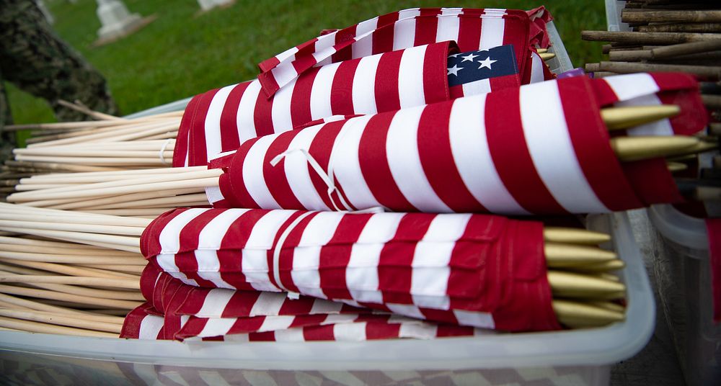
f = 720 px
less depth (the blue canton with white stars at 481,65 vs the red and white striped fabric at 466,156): the red and white striped fabric
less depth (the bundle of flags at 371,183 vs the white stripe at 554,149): the white stripe
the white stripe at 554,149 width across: 2.6cm
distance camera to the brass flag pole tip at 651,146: 40.3cm
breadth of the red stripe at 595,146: 2.0cm
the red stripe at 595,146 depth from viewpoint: 41.0cm
